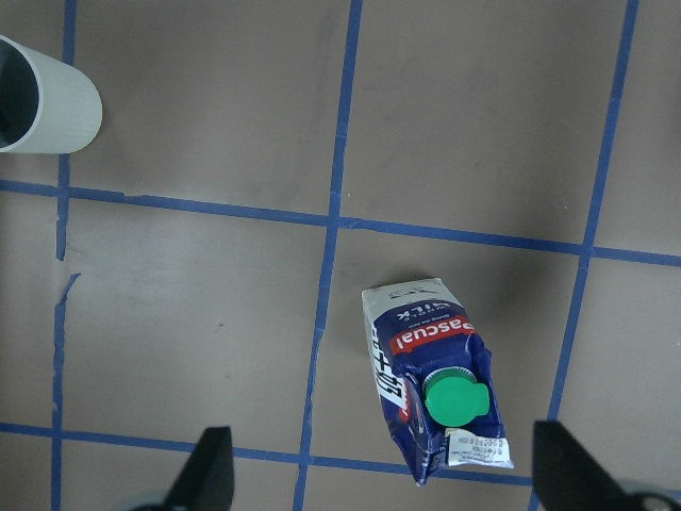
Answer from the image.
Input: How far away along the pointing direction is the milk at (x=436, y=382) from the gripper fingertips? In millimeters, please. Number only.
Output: 116
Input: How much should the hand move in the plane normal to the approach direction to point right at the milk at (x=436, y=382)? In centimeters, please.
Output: right: 4.0, down: 2.4
